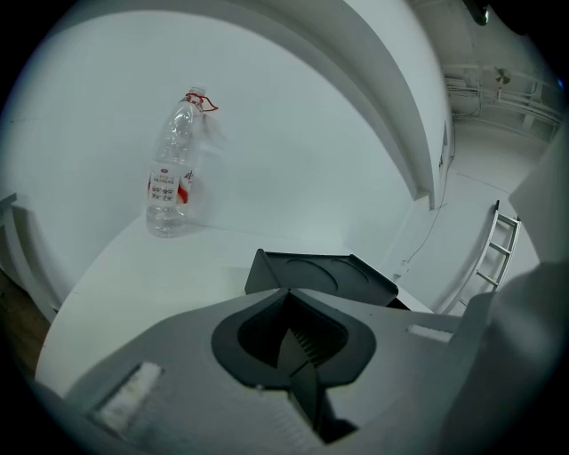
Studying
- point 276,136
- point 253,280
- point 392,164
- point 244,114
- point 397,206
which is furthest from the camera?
point 397,206

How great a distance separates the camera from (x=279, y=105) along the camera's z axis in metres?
0.28

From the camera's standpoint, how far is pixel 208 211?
1.032 ft

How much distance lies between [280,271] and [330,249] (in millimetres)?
428

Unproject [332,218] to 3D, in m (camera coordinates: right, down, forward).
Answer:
(0.191, -0.030, 0.536)

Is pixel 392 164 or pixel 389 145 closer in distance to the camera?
pixel 389 145

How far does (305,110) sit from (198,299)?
48.6cm

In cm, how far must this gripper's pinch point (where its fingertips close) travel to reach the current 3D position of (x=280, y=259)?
7.4

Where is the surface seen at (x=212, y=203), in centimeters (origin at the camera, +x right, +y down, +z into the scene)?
(-18.6, -5.6, 31.1)

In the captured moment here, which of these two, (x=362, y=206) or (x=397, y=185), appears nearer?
(x=362, y=206)

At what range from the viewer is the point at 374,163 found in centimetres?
52.6

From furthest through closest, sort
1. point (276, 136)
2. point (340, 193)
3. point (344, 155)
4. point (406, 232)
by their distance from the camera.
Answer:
point (406, 232), point (340, 193), point (344, 155), point (276, 136)

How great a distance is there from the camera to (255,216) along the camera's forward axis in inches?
15.05

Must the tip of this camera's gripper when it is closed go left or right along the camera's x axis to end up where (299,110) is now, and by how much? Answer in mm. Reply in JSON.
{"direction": "right", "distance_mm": 29}

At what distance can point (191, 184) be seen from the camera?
0.27 m

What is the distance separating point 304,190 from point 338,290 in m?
0.33

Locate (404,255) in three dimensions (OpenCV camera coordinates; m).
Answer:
(1.529, 0.387, 1.367)

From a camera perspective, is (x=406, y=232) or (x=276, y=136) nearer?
(x=276, y=136)

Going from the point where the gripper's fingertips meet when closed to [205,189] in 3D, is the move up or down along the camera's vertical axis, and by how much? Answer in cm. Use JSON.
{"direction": "up", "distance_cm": 14.0}

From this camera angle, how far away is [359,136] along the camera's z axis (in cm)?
42.6

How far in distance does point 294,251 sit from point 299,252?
1.5cm

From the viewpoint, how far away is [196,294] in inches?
6.05

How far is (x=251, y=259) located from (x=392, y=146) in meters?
0.86

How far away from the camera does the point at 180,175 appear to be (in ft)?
0.64

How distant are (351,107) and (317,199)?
367mm

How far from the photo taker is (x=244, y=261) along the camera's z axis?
269 millimetres

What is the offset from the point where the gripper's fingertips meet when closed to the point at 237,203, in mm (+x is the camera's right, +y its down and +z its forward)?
(-135, -113, 233)
